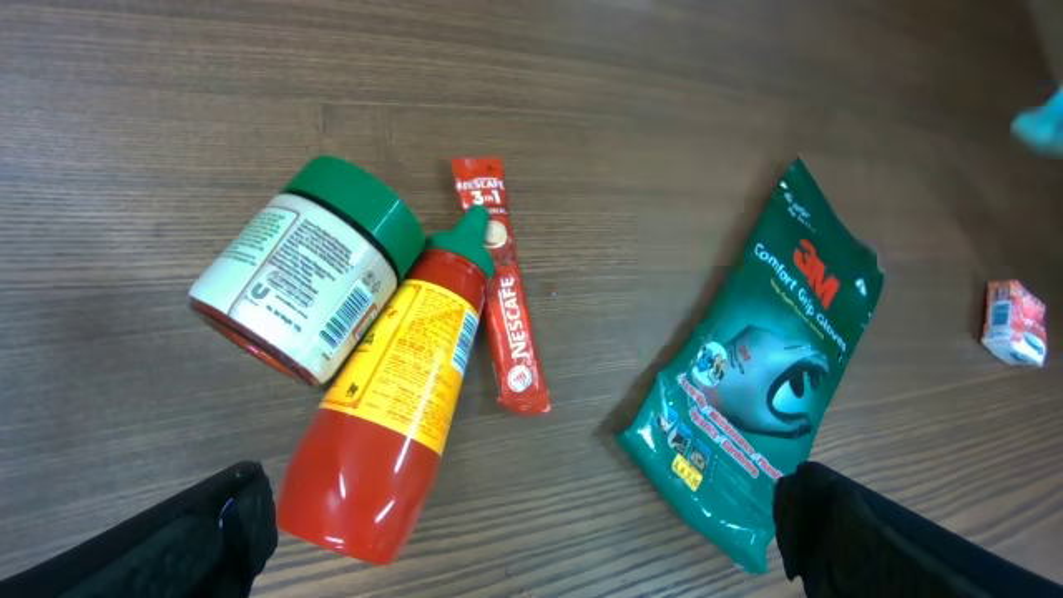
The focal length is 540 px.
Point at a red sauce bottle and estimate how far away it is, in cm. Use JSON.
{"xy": [359, 475], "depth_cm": 21.0}
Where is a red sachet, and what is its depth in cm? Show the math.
Location: (477, 171)
Opposite edges: (475, 158), (527, 414)
Size in pixels = sqrt((527 - 475)^2 + (414 - 158)^2) = 261 px
Physical size: about 15.1 cm
Distance = focal length * physical size / size in pixels = 540 * 15.1 / 261 = 31.2 cm
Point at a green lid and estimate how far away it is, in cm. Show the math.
Location: (334, 183)
Opposite edges: (304, 166), (421, 251)
Size in pixels = sqrt((421 - 304)^2 + (251 - 166)^2) = 145 px
Physical size: about 6.2 cm
Distance = focal length * physical size / size in pixels = 540 * 6.2 / 145 = 23.1 cm
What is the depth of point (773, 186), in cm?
44.0
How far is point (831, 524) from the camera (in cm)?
8.3
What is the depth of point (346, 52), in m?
0.307
